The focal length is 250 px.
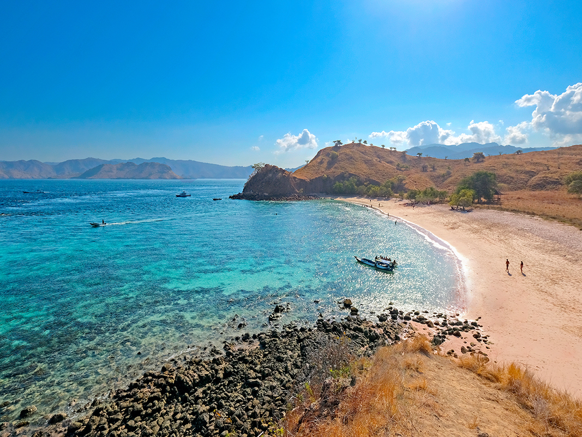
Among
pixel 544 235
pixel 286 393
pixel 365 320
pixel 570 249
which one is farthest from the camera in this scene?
pixel 544 235

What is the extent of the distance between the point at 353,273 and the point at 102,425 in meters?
25.7

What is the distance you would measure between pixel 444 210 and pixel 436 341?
65.9 metres

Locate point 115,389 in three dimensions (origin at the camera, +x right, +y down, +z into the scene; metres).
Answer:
(-9.84, 9.67, 14.79)

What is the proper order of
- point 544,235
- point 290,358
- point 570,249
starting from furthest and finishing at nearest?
point 544,235 → point 570,249 → point 290,358

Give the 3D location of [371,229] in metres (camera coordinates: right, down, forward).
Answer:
(17.69, 2.57, 54.60)

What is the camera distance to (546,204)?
66.4m

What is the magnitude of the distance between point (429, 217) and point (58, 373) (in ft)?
238

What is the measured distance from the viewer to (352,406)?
9238mm

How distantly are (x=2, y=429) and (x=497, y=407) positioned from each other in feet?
72.9

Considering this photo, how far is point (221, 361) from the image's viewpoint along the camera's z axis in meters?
16.2

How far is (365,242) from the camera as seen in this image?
44.7m

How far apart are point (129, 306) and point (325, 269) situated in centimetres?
2152

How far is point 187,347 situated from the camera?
1832cm

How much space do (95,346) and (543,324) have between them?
33.2 m

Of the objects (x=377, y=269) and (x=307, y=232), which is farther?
(x=307, y=232)

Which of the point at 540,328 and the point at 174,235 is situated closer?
the point at 540,328

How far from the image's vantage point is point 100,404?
45.2ft

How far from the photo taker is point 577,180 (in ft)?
234

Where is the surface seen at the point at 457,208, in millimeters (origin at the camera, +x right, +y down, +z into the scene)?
(48331, -2572, 71453)

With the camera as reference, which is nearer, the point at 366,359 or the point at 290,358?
the point at 366,359

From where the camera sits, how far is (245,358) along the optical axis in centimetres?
1624

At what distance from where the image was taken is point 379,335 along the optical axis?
18.4 metres
